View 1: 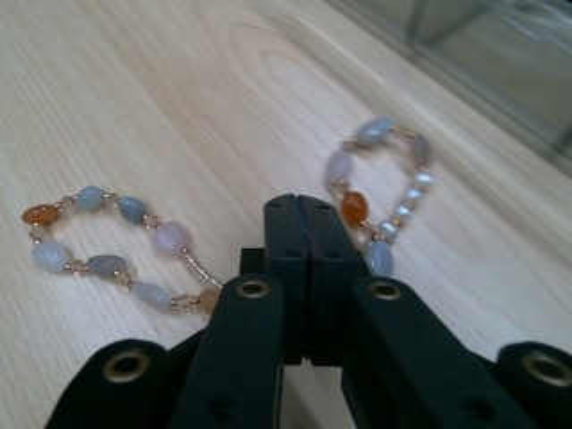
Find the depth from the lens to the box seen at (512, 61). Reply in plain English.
0.145 metres.
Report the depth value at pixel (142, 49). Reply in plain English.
About 0.153 metres from the camera.
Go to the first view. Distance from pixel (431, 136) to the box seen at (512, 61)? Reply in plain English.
I'd say 0.047 metres.
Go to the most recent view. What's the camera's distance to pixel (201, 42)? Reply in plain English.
Pixel (201, 42) sits about 0.154 metres away.
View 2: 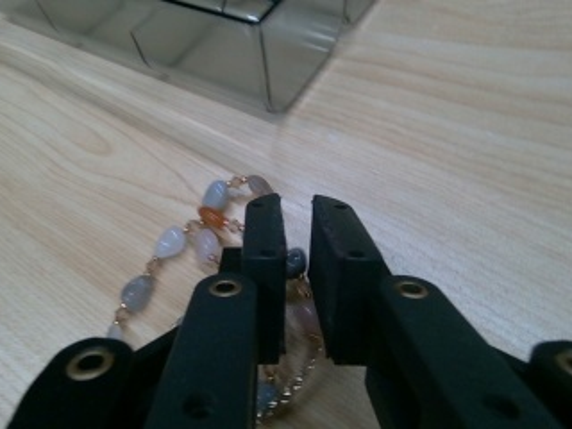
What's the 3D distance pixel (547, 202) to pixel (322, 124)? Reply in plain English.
Close to 0.078 metres.
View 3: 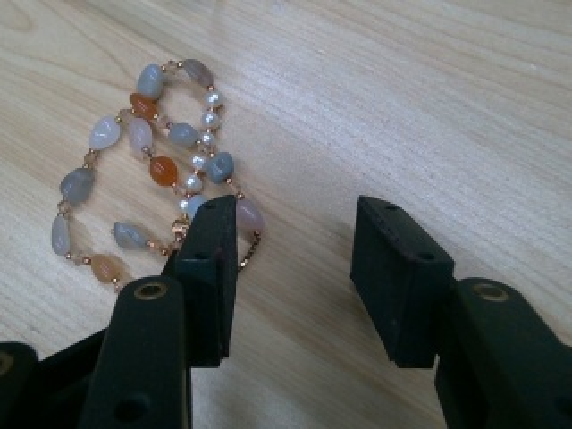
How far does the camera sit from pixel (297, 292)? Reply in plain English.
About 0.111 metres from the camera.
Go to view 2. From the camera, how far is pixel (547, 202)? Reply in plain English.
That's 0.125 metres.
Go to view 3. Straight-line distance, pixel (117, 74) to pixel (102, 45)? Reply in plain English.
Somewhere around 0.013 metres.
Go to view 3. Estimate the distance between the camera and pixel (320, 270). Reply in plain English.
I'd estimate 0.112 metres.
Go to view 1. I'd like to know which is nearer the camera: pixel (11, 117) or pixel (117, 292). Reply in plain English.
Closer: pixel (117, 292)
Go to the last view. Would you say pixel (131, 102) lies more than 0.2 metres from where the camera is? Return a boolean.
false
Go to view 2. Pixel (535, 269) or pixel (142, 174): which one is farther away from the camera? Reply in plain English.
Pixel (142, 174) is more distant.
